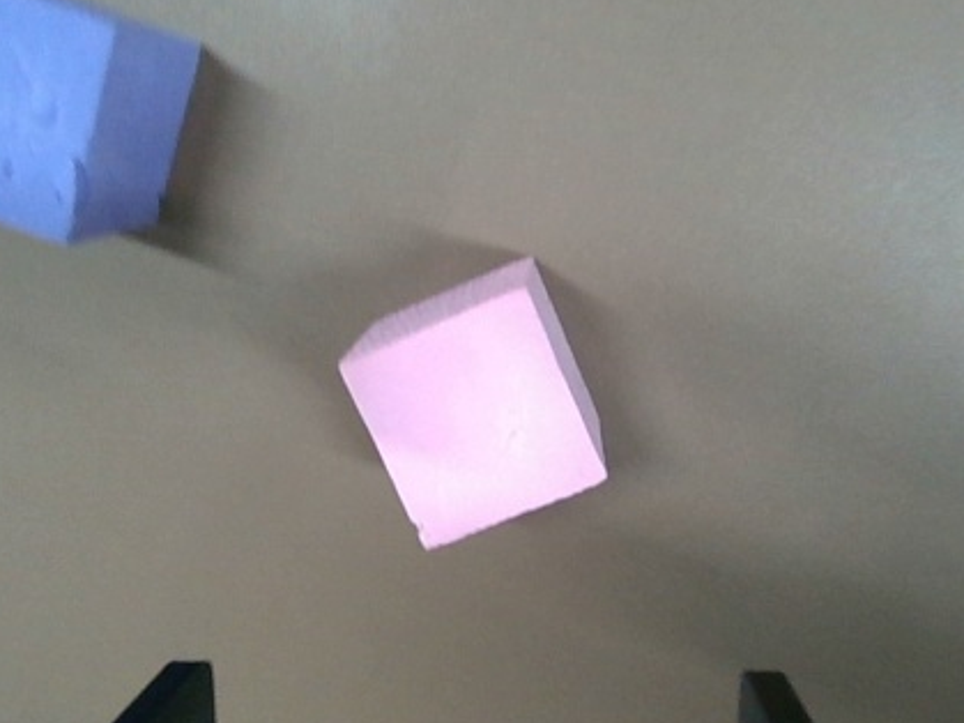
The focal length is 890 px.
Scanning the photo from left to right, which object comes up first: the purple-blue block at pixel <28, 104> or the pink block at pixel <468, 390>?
The purple-blue block
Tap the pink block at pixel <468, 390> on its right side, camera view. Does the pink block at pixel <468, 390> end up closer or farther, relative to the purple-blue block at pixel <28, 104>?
Closer
